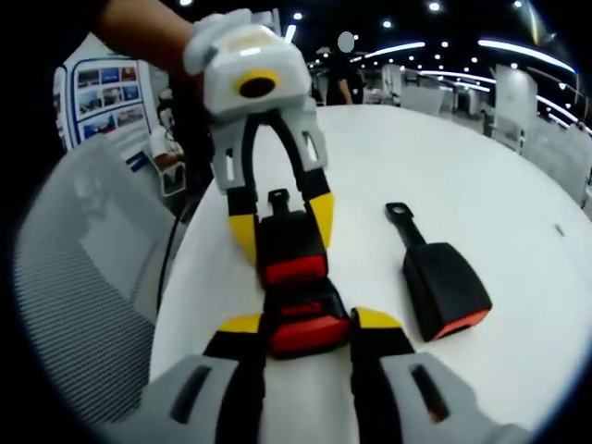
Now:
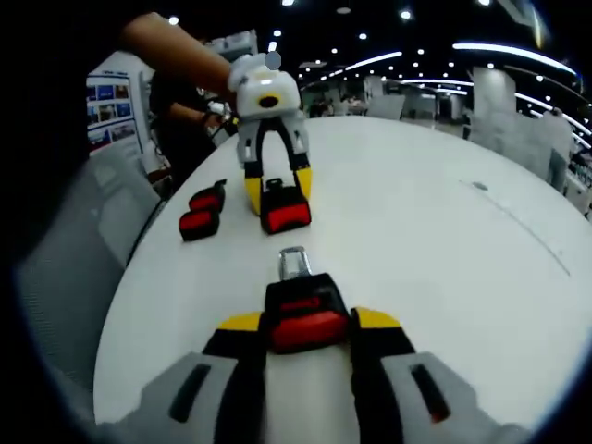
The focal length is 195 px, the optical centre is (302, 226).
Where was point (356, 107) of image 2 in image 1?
[375, 95]
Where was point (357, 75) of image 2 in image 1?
[375, 63]
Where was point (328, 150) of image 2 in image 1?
[406, 154]
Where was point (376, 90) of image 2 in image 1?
[395, 79]
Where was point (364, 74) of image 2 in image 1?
[383, 62]
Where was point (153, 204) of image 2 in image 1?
[163, 231]
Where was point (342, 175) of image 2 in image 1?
[458, 206]
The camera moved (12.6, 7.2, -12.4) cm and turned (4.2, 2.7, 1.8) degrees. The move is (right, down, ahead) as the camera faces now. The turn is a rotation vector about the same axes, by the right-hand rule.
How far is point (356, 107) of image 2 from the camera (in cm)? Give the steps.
Match in image 1: (375, 95)
Lens distortion: too large to triangulate
Depth: about 451.4 cm
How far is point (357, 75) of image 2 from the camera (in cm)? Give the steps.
Match in image 1: (375, 63)
Lens distortion: too large to triangulate
Depth: about 453.2 cm
